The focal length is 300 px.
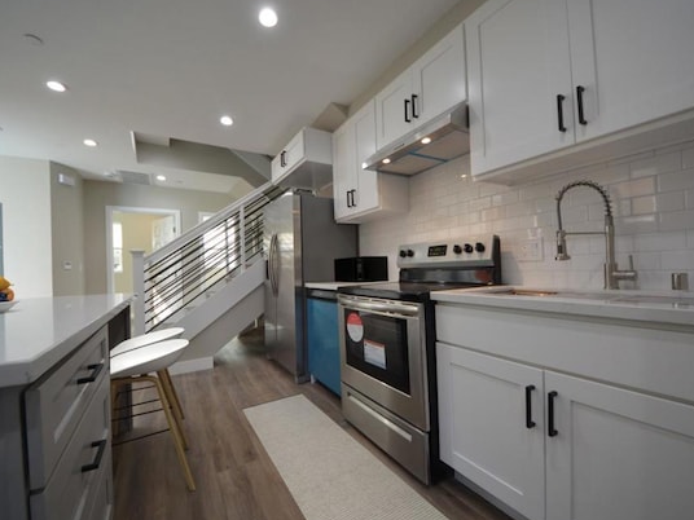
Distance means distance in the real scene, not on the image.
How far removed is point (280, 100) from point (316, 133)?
45 centimetres

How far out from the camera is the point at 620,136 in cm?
120

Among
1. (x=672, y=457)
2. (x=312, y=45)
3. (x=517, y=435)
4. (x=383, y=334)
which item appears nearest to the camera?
(x=672, y=457)

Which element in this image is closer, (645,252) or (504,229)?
(645,252)

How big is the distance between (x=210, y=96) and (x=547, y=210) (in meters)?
2.76

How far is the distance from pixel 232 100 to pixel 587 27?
2536 mm

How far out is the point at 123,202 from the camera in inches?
194

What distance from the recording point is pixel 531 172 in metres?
1.61

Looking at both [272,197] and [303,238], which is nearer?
[303,238]

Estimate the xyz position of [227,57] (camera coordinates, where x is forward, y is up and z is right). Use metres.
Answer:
(2.16, 1.49, -0.89)

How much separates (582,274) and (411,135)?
1.18m

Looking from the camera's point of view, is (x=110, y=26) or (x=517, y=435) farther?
(x=110, y=26)

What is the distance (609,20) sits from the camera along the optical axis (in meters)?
1.19

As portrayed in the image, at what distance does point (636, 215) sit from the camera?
55.1 inches

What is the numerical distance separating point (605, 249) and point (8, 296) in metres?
2.66

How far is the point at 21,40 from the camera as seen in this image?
73.3 inches

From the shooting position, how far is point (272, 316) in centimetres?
324

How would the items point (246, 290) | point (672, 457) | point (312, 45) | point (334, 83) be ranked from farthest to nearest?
point (246, 290)
point (334, 83)
point (312, 45)
point (672, 457)

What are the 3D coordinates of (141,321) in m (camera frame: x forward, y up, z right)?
(2.89, -0.63, -2.10)

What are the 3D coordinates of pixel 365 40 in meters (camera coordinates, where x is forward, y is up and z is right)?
(2.11, 1.53, 0.12)

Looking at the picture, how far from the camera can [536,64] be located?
1399 millimetres

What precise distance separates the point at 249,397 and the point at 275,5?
9.13 feet

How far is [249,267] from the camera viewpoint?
3.52 m
